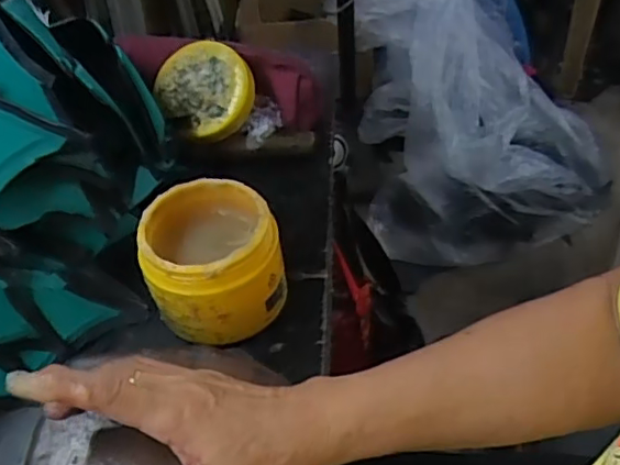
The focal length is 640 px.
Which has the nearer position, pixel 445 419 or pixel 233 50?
pixel 445 419

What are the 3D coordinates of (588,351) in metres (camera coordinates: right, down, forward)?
(0.159, 0.068, 0.365)

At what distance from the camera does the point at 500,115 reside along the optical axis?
1.435 metres

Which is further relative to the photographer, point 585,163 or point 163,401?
point 585,163

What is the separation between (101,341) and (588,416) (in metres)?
0.331

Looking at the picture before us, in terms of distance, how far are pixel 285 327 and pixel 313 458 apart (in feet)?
0.447

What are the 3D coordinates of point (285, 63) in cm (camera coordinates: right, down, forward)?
(-2.3, -15.5, 59.5)

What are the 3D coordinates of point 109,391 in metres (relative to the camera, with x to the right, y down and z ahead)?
(-0.101, 0.080, 0.324)

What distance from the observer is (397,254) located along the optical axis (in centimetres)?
144.8

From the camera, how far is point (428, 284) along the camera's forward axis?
4.544 feet

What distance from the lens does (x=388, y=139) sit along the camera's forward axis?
1599 millimetres

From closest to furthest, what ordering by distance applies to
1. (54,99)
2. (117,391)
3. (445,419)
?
(117,391), (445,419), (54,99)

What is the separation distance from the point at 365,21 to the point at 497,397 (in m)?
1.286

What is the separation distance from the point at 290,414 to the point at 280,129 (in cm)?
31.0

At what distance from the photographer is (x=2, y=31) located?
16.98 inches

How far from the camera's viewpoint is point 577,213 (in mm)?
1433

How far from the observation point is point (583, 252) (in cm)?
146.0

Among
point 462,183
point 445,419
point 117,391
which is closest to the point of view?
point 117,391

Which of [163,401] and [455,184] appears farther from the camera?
[455,184]

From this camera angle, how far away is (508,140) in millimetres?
1413

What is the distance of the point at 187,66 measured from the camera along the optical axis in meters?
0.584

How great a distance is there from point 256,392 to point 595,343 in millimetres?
196

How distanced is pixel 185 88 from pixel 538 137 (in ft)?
3.504
